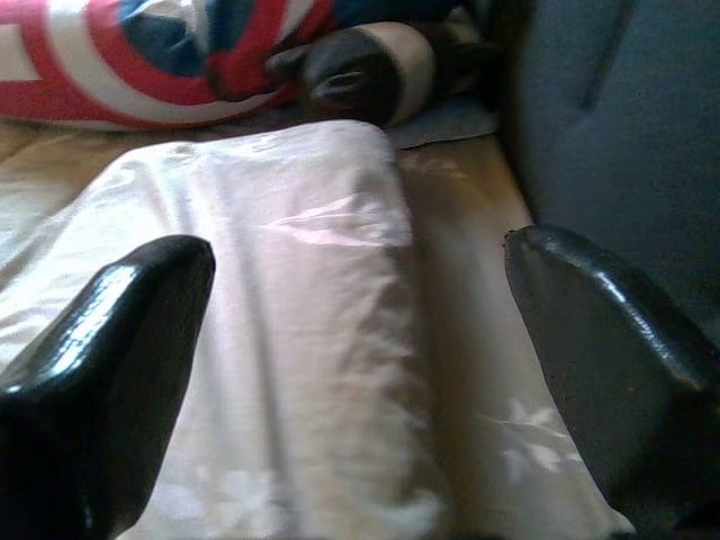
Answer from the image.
[request] How far does point (x=36, y=56) lie from the point of view of this shot?
[reply] 64.5 cm
[request] So is point (x=168, y=420) further from the camera than 5.8 cm, would you say?
[reply] yep
[request] Guess how far point (x=174, y=416) is from the lens.
[reply] 8.2 cm
